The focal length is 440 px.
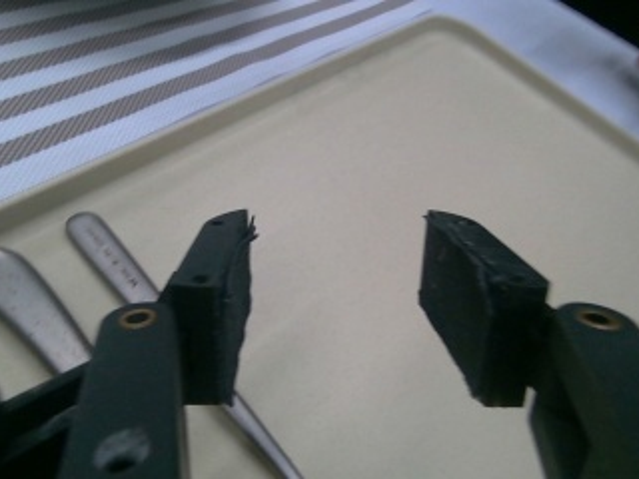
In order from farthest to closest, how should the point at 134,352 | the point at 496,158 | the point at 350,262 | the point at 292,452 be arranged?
the point at 496,158 → the point at 350,262 → the point at 292,452 → the point at 134,352

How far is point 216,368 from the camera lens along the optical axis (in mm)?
75

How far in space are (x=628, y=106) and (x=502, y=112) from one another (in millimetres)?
156

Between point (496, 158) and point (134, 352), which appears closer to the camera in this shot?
point (134, 352)

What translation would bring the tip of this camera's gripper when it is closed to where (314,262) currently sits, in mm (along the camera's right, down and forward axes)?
(-5, 8, 70)

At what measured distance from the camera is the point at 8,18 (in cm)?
20.7

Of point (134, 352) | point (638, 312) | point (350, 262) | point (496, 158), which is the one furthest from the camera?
point (496, 158)

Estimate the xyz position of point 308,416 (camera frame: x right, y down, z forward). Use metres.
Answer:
(-0.004, 0.060, 0.146)

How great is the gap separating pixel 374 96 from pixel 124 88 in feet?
0.466

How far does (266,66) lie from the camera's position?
0.253m

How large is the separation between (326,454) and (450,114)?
0.220 metres

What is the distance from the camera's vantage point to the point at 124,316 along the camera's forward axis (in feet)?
0.228

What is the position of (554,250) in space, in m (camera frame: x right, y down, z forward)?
(0.125, 0.006, 0.238)

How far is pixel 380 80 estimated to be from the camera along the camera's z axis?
0.277 m

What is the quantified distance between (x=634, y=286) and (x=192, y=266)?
0.256 metres

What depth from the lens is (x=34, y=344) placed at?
0.124 meters

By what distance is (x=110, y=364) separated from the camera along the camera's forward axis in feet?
0.192

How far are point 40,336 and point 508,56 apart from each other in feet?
1.151

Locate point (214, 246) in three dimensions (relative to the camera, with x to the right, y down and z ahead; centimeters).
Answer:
(-2.1, 0.1, 8.7)

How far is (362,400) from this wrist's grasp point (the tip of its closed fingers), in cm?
7.2

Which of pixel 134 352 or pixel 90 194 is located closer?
pixel 134 352

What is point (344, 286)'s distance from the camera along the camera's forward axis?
18.0 centimetres

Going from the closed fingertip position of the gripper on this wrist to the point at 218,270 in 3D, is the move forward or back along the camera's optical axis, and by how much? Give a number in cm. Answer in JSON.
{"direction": "back", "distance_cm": 3.5}

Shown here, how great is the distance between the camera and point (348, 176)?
218 mm

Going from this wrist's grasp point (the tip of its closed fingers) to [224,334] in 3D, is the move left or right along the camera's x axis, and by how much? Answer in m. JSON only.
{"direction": "left", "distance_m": 0.020}

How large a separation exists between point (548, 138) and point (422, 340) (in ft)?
0.658

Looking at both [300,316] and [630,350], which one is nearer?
[630,350]
